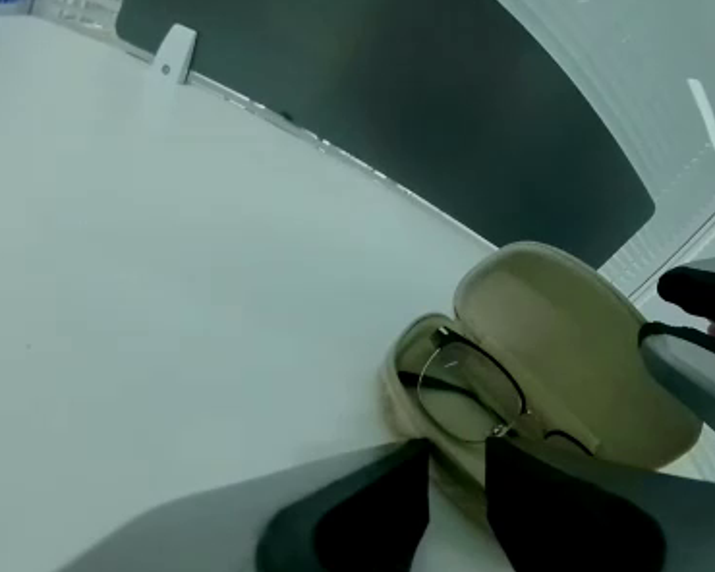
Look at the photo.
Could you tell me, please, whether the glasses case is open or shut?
It is open.
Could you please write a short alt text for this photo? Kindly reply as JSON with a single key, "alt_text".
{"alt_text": "A pair of glasses in a case on a white surface, seen from a gripper's camera"}
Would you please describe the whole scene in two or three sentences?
A pair of glasses with a dark upper frame and dark temples rests in a beige case on a plain white surface. Dark-tipped gripper fingers reach in from the bottom edge, and more grey and black parts show at the right. Behind the case is a dark panel with a rounded corner, beside a pale, ridged area.
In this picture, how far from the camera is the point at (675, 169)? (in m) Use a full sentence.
The point at (675, 169) has a depth from the camera of 0.295 meters.
